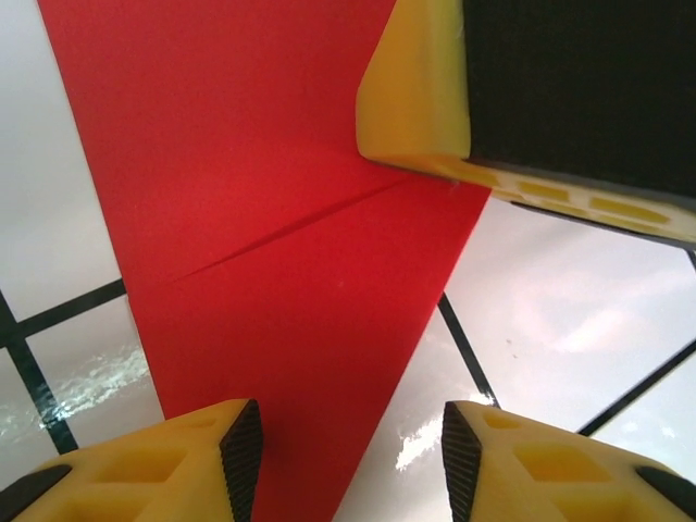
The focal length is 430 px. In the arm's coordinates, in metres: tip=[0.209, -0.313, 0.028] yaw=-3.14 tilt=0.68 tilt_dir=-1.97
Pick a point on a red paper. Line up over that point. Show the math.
Red paper: at (308, 323)
Going straight down, the gripper lands at: (327, 404)
Offset right in the image ~ -0.006 m
Offset up in the image ~ 0.021 m
Image right, in the arm's axes = (cos(yaw), sin(yaw)) = (cos(-3.14), sin(-3.14)) = (-1.000, -0.002)
Image up, in the arm's axes = (-sin(yaw), cos(yaw)) = (0.002, -1.000)
Move = offset right * image right + offset up * image up = -0.006 * (-1.000, -0.002) + 0.021 * (0.002, -1.000) = (0.006, -0.021) m
Target = tip + move = (0.209, -0.313) + (0.006, -0.021) = (0.215, -0.334) m
Distance to move = sqrt(0.006**2 + (-0.021)**2) = 0.022 m
Already lined up (within 0.02 m)? 0.022 >= 0.02, so no
